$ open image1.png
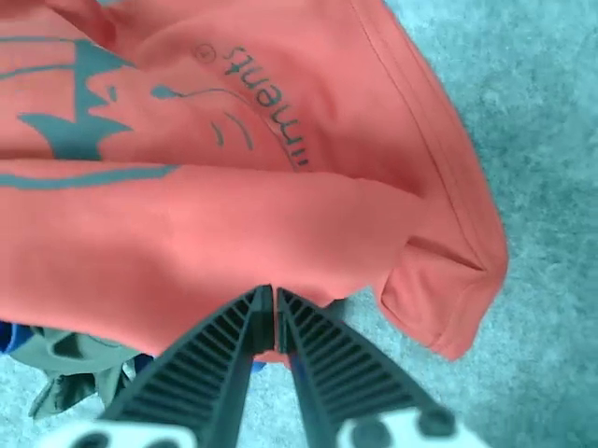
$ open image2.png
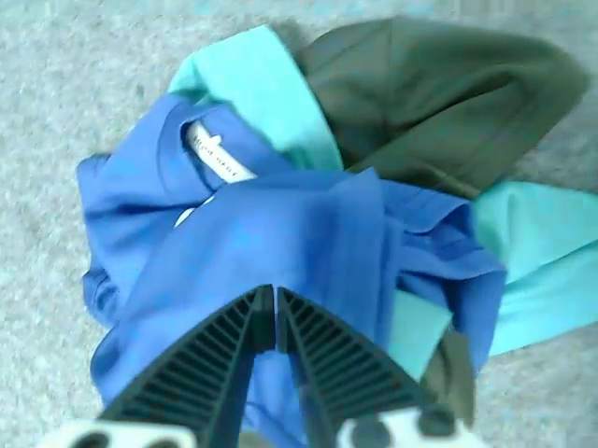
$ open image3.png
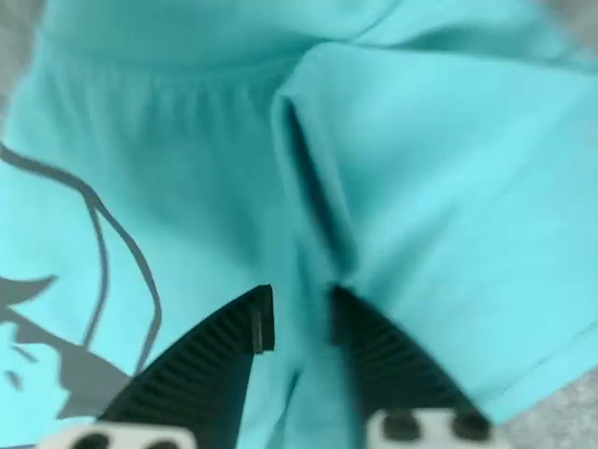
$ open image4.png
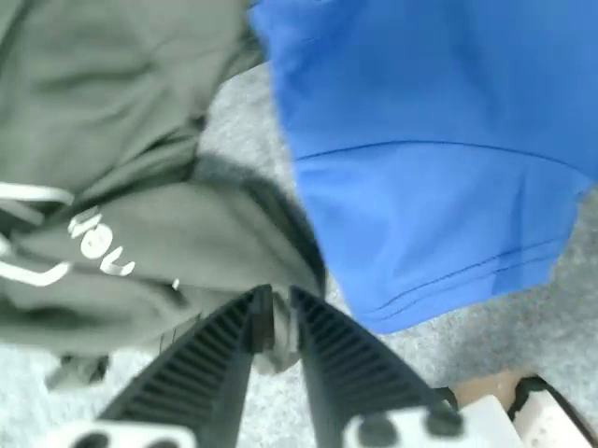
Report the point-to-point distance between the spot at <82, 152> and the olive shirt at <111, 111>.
2.1 centimeters

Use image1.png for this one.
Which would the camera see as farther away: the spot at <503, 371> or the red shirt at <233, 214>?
The spot at <503, 371>

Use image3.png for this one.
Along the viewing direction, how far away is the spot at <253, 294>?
12.3 centimeters

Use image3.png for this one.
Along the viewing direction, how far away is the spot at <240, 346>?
10.4 centimeters

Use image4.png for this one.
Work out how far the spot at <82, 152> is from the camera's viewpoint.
17.5 centimeters

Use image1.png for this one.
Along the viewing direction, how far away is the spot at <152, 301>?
13.7 centimeters

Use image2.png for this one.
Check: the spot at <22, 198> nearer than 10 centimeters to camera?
No

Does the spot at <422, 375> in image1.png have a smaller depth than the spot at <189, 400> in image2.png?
No

